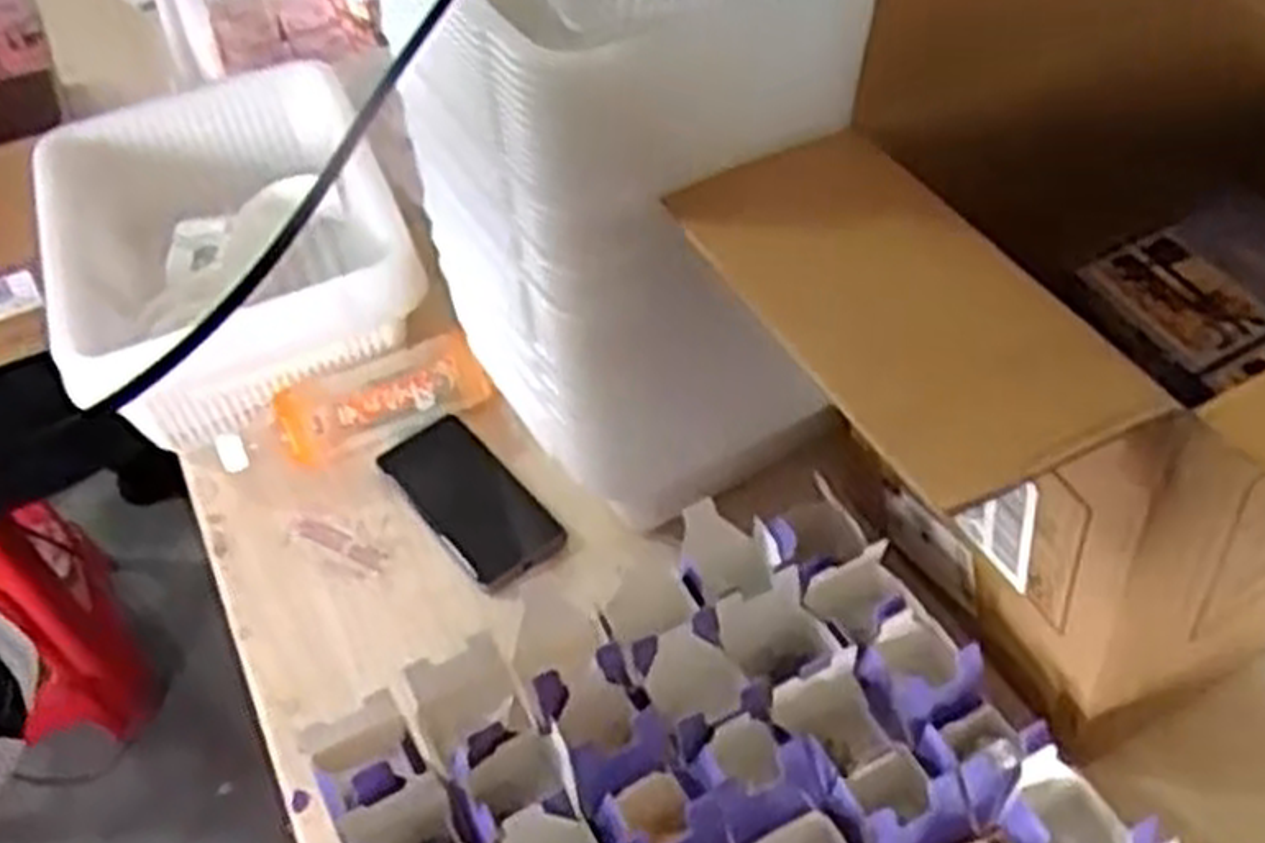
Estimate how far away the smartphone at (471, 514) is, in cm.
94.5
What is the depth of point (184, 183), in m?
1.011
